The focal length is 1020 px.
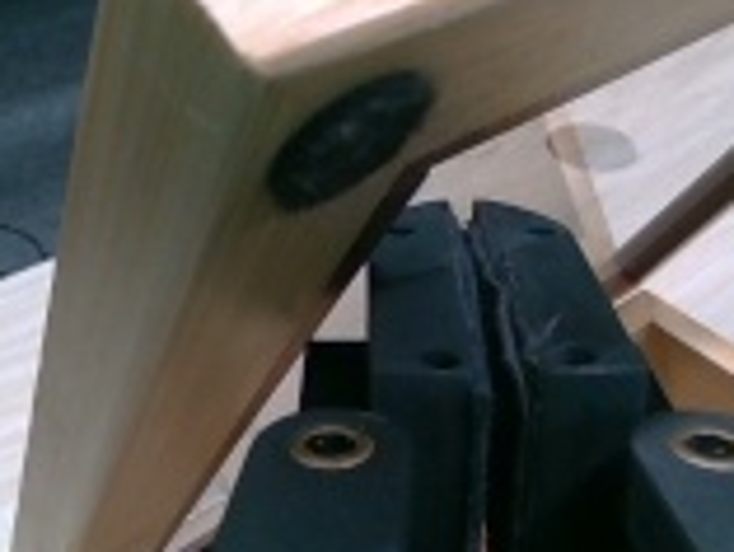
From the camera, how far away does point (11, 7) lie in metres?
2.09

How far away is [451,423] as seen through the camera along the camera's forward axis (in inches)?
3.14

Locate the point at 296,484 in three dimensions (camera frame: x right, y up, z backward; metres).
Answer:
(-0.005, -0.014, -0.069)

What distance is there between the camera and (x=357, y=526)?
0.213 ft

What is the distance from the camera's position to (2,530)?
1.164 feet

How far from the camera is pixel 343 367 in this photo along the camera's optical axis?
0.297ft

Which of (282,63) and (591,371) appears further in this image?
(591,371)

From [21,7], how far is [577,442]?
2217 mm

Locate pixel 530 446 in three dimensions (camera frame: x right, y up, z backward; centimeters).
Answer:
(1.3, -1.3, -7.8)

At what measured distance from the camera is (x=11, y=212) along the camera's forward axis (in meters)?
1.54

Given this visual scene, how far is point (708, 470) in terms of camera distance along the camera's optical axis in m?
0.07

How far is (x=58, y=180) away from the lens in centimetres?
161.0

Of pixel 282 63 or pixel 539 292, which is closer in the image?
pixel 282 63

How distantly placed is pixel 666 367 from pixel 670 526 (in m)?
0.27

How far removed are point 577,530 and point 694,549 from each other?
0.02 metres
